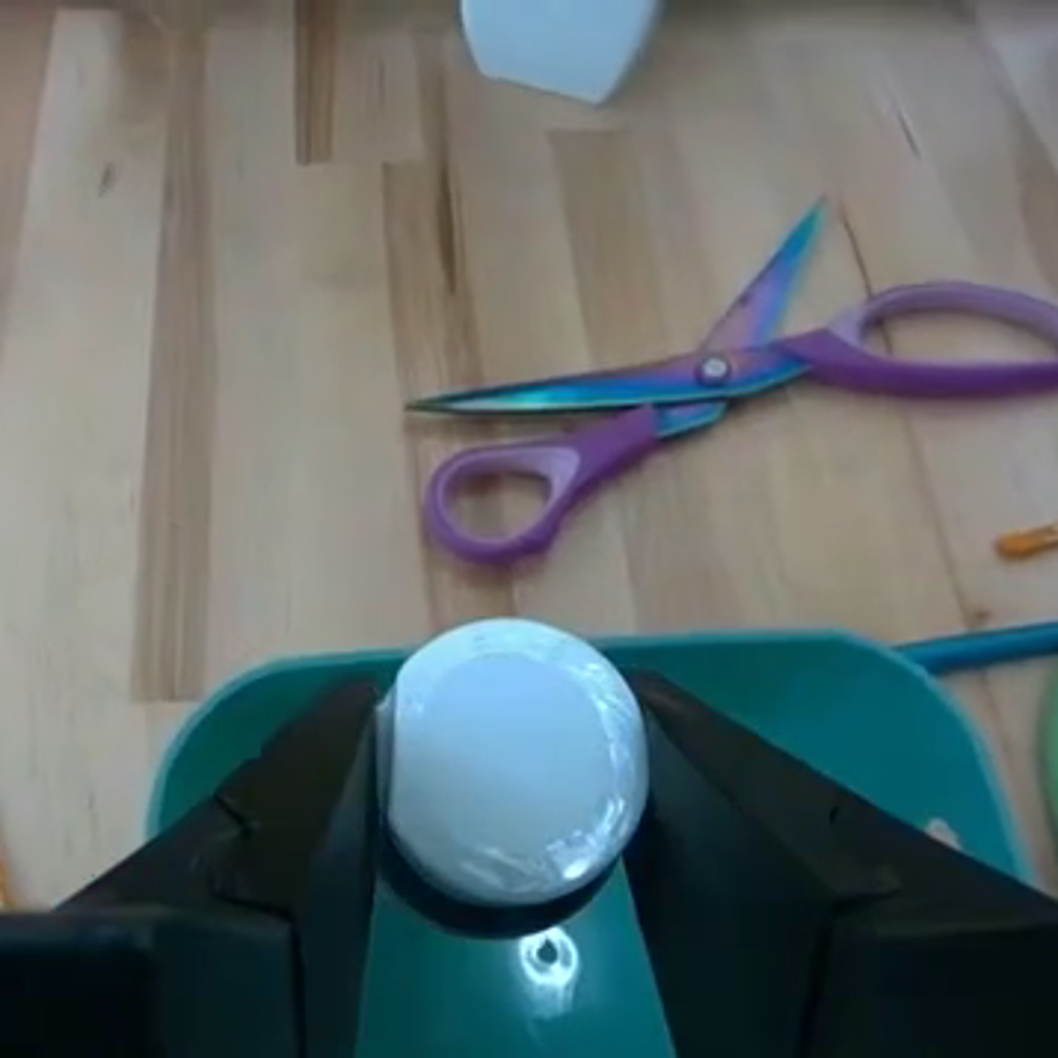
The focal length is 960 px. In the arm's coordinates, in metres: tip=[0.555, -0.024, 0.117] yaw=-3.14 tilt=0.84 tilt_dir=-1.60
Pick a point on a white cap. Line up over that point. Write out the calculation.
White cap: pixel (514, 846)
Where the gripper would land: (500, 709)
Gap right in the image ≈ -0.002 m
Gap up in the image ≈ -0.018 m
Image right, in the arm's axes = (cos(yaw), sin(yaw)) = (cos(-3.14), sin(-3.14)) = (-1.000, -0.002)
Image up, in the arm's axes = (-sin(yaw), cos(yaw)) = (0.002, -1.000)
Move = gap right · image right + gap up · image up = -0.002 · (-1.000, -0.002) + (-0.018) · (0.002, -1.000) = (0.002, 0.018) m
New position = tip + move = (0.555, -0.024) + (0.002, 0.018) = (0.557, -0.006) m
Length of the move = √(0.002² + 0.018²) = 0.018 m
Already lined up (within 0.02 m)? 0.018 < 0.02, so yes
